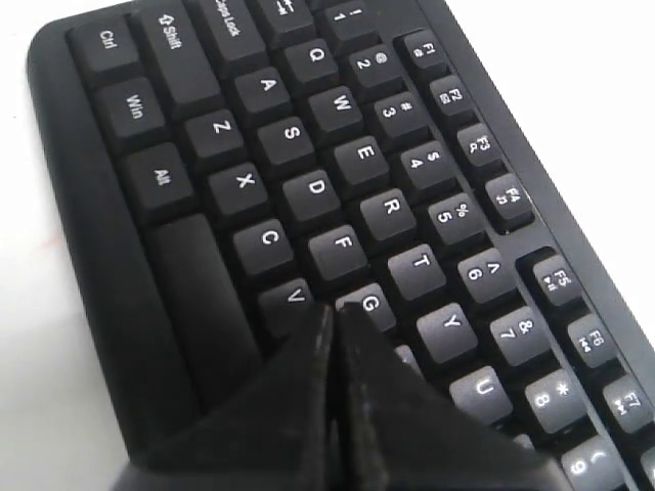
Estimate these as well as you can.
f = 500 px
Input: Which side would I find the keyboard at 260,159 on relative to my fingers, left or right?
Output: Left.
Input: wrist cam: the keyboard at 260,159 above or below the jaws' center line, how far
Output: 38 millimeters up.
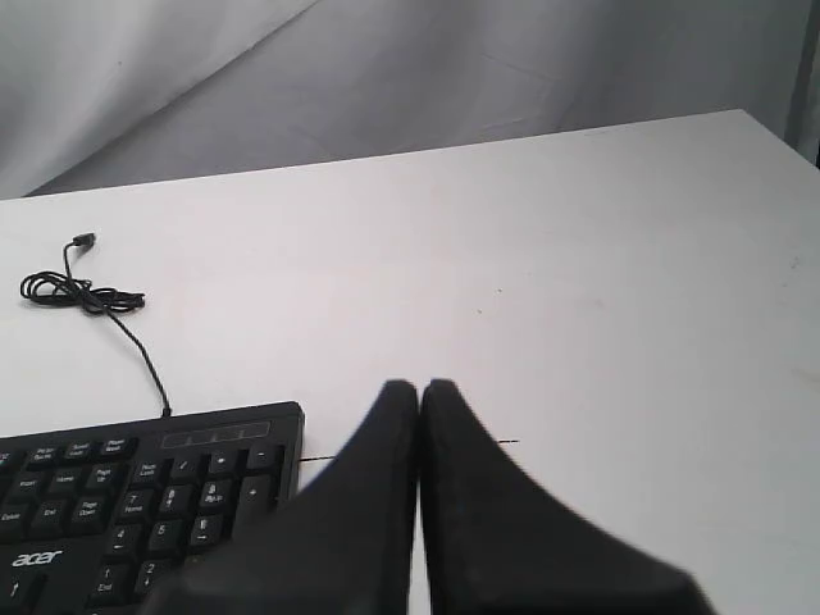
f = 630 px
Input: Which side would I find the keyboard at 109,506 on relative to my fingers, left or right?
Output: Left.
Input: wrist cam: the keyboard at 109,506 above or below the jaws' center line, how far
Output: 134 millimeters down.
